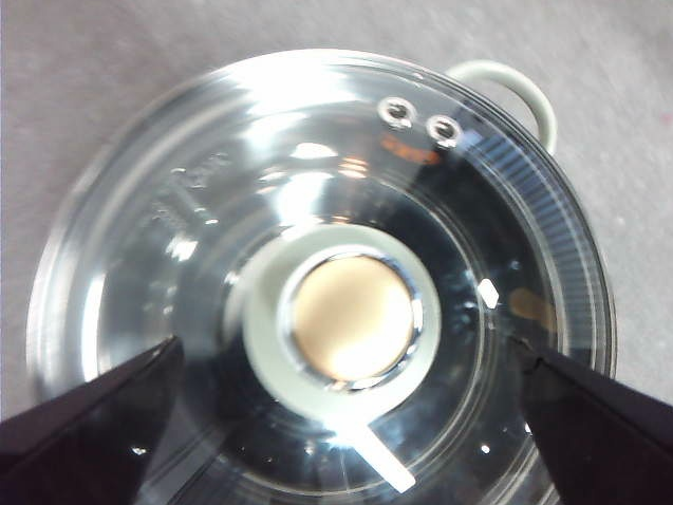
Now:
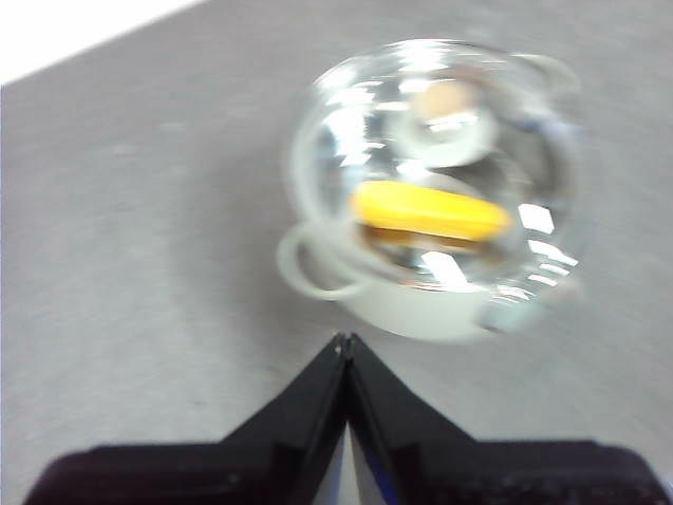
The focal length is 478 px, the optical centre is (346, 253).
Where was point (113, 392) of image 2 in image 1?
out of view
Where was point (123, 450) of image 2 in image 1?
on the gripper
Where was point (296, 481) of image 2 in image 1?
on the gripper
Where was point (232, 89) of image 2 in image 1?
out of view
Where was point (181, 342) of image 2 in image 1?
out of view
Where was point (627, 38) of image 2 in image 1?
out of view
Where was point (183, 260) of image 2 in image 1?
out of view
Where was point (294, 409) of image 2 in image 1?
on the gripper
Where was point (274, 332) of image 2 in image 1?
out of view
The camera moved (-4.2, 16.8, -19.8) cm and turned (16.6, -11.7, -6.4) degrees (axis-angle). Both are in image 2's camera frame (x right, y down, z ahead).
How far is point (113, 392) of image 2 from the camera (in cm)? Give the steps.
Same point in image 1: out of view, so can't triangulate
Estimated depth ~ 46.2 cm
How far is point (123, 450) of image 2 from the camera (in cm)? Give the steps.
Same point in image 1: it moves with the camera, so can't triangulate
Estimated depth ~ 5.7 cm
